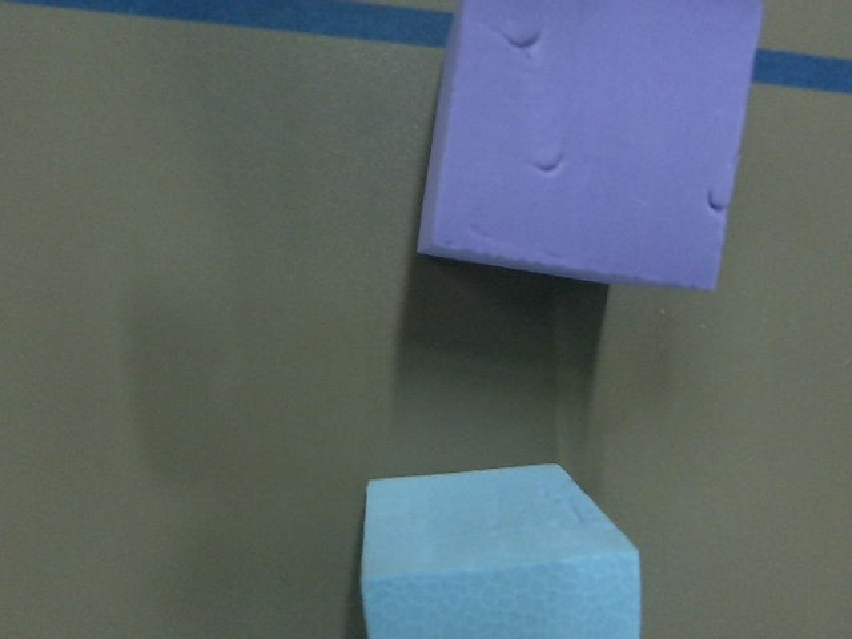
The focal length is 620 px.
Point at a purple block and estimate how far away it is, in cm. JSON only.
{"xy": [590, 120], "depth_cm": 12.5}
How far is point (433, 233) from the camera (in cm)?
12.5
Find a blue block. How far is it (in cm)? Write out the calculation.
Location: (503, 553)
Opposite edges: (364, 551), (637, 551)
Size in pixels = 637 − 364 = 273 px
Physical size ≈ 6.0 cm
Distance from the camera = focal length × physical size / size in pixels = 620 × 6.0 / 273 = 13.6 cm
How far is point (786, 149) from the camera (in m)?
0.191
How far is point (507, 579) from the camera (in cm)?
12.9
